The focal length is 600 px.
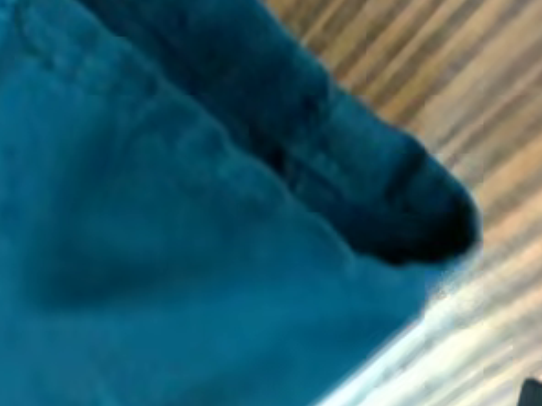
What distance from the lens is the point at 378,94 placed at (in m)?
0.097

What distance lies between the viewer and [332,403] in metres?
0.140

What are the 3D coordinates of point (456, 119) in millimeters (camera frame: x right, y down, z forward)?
(30, -14, 99)

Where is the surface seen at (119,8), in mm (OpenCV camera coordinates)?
(-23, -30, 88)

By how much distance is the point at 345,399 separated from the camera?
139 mm

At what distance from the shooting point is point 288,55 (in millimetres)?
90

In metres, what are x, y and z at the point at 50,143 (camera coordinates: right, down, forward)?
(-0.038, -0.010, 0.100)

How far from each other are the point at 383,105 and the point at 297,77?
0.053ft

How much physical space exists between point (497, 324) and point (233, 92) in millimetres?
73

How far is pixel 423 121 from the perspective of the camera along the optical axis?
99mm

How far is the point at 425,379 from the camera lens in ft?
0.437

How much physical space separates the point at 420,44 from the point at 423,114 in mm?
12

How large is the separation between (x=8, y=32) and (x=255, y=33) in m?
0.039

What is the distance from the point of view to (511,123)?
0.099 meters

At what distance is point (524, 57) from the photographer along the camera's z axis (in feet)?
0.304

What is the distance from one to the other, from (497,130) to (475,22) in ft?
0.063

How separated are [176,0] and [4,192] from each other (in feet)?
0.158

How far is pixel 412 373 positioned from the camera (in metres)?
0.132
